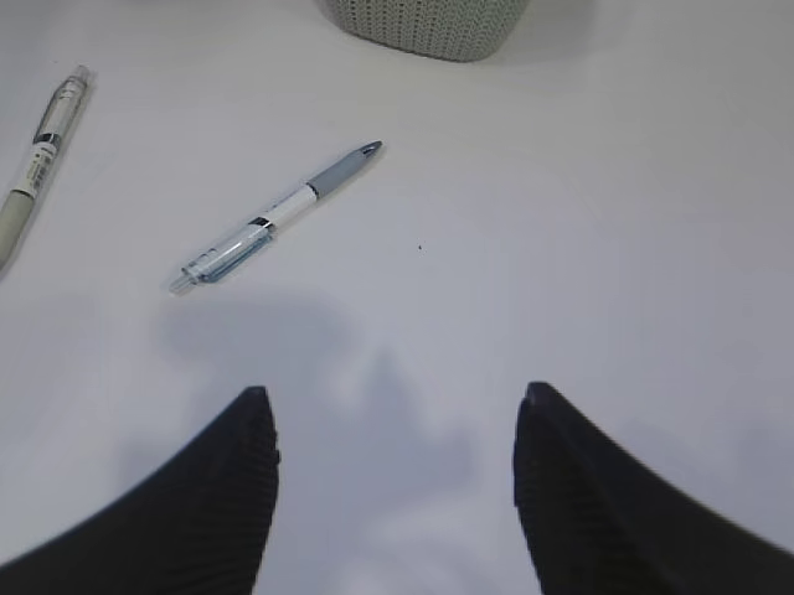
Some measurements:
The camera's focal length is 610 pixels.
With respect to the fingers, the grey pen @ column 221, row 259 is located on the left.
With respect to the fingers, the pen holder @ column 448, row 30 is located on the right.
In the pointing direction, the distance still to close between the jaws and the pen holder is 0.306m.
